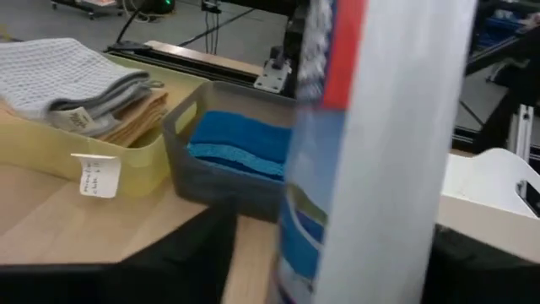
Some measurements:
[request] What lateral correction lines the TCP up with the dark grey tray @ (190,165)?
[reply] To line the gripper up with the dark grey tray @ (190,165), it needs to move 8.7 centimeters to the left.
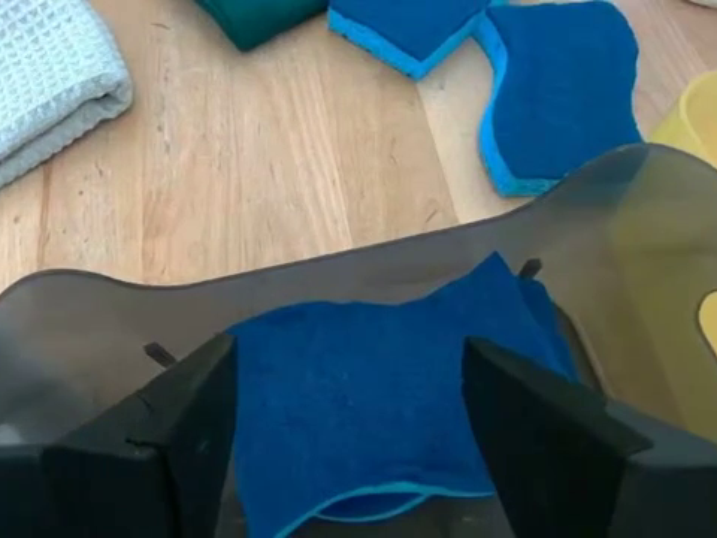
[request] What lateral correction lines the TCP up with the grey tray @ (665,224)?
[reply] To line the gripper up with the grey tray @ (665,224), it needs to move 9.2 centimeters to the right.
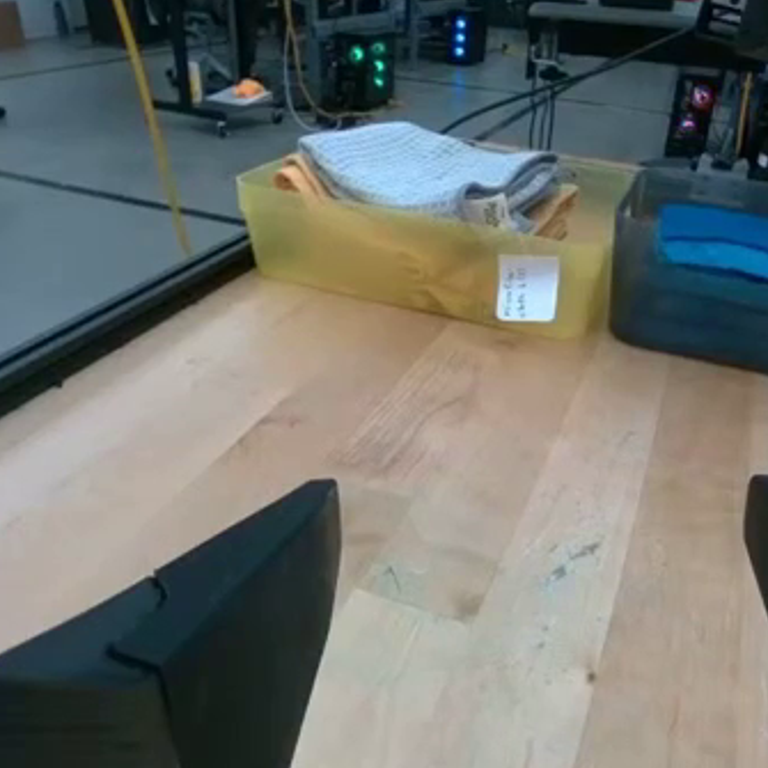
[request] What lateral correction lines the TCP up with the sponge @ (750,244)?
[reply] To line the gripper up with the sponge @ (750,244), it needs to move 15.2 centimeters to the right.
